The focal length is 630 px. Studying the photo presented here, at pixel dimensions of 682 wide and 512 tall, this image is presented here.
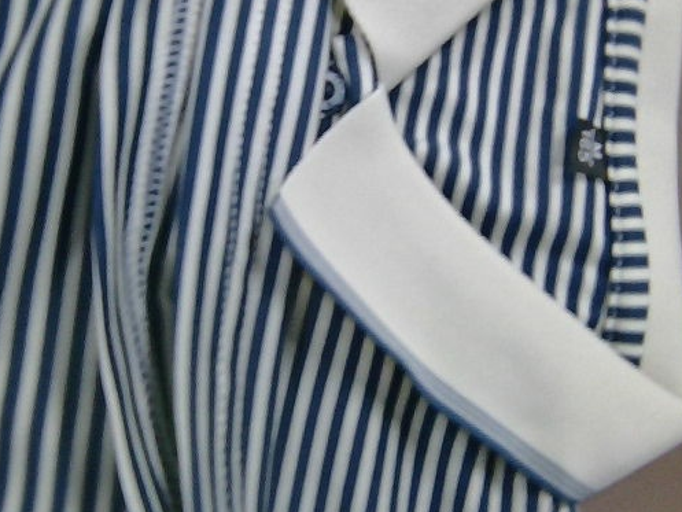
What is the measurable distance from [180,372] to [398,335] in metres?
0.051

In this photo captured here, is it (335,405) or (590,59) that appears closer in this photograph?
(335,405)

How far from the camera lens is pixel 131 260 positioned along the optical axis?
0.142 metres

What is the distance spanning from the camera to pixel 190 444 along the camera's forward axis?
0.466 feet

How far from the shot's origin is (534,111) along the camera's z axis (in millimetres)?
174

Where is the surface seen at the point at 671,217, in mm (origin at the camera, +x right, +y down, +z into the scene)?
(93, -11, 181)

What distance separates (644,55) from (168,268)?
14.3cm

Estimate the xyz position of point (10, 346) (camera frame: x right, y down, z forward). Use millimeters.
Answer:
(-72, 20, 137)

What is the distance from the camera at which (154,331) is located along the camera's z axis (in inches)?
5.70

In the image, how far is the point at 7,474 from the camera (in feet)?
0.440

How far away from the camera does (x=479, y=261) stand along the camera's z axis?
0.161 meters

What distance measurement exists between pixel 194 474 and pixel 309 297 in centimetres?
4.8

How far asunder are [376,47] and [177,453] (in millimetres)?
109

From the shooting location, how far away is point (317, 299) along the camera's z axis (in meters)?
0.154

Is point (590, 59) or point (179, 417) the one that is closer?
point (179, 417)

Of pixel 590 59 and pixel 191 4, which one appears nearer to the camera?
pixel 191 4

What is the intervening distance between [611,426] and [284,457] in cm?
8.2

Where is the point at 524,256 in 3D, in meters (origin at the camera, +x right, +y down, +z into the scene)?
(0.049, 0.000, 0.171)

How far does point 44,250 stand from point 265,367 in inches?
2.20

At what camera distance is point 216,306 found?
5.65 inches

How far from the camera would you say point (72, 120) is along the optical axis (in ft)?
0.465
